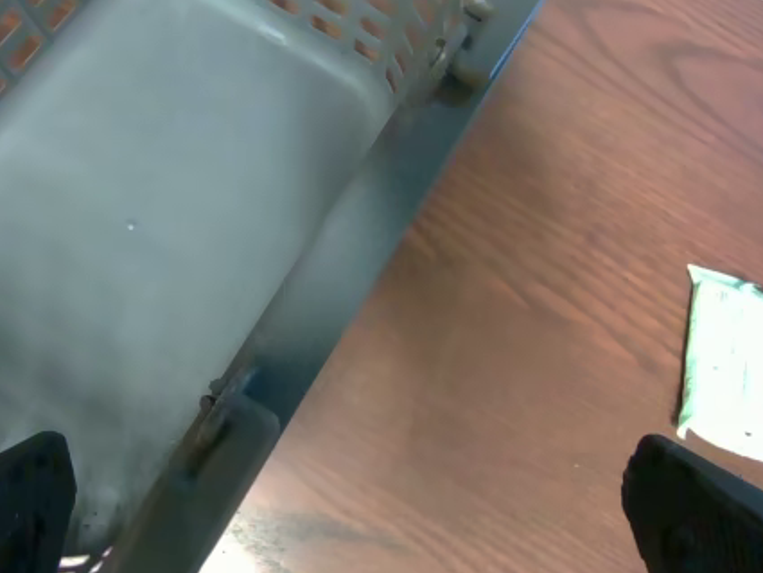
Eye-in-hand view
Lining my fingers up with the basket near (47, 304) takes a sideways move of 19.8 cm left.
The axial distance from the jaws to the basket near (47, 304) is 26.3 cm.
To bring the tool in line with the packet near (745, 324), nudge it right.
Measured along the approach axis, the fingertips are short of the packet near (745, 324) by 29.1 cm.
